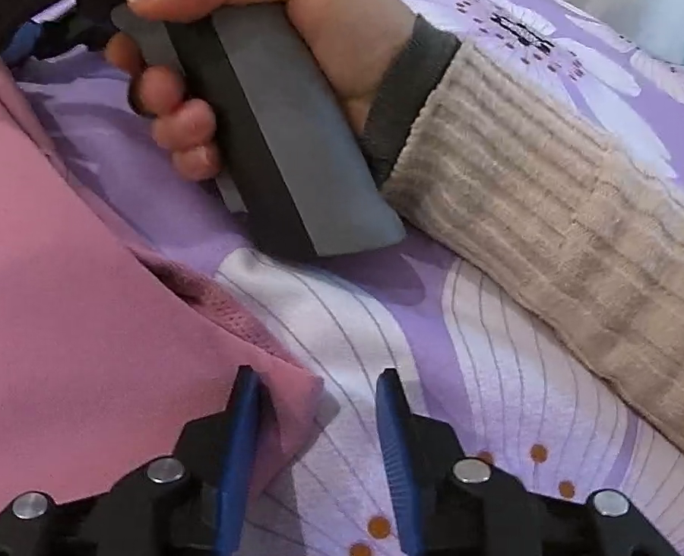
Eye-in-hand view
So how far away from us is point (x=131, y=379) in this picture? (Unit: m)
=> 0.103 m
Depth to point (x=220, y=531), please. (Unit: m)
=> 0.067 m
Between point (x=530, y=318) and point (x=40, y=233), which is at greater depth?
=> point (x=530, y=318)
